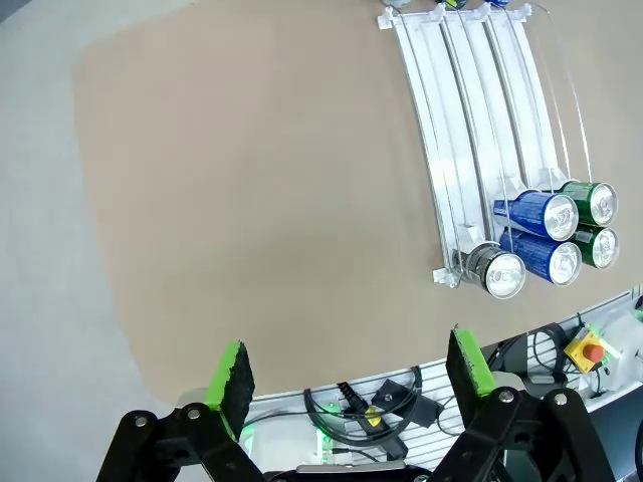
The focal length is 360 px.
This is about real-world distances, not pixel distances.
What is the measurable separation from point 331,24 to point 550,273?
1.370 feet

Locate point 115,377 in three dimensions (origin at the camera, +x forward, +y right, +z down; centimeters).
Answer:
(94.2, -63.0, 40.6)

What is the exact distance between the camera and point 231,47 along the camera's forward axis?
435 millimetres

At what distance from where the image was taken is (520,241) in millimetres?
417

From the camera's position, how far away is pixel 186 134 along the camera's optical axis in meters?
0.456

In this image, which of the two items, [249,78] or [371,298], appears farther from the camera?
[371,298]

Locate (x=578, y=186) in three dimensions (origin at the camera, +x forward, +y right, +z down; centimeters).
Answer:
(37.3, 32.5, -7.4)

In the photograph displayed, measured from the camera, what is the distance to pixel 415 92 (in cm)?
44.3

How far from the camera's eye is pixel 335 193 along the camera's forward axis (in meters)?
0.472

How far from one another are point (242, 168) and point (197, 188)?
0.068 m

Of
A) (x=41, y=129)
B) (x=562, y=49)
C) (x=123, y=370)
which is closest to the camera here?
(x=562, y=49)

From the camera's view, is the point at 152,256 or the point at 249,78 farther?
the point at 152,256

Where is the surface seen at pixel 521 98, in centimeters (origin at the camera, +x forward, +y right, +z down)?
(44.6, 29.5, -21.4)

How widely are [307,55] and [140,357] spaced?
51.6cm

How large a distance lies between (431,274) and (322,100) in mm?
280

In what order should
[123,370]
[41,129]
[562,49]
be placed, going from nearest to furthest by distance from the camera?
1. [562,49]
2. [41,129]
3. [123,370]

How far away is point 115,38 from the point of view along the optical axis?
0.428 m

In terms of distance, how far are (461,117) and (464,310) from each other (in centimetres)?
27.7

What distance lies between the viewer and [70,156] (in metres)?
0.773

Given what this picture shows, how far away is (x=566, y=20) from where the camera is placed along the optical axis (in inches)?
16.69

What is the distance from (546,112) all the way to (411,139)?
22.8cm

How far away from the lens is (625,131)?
45.7cm
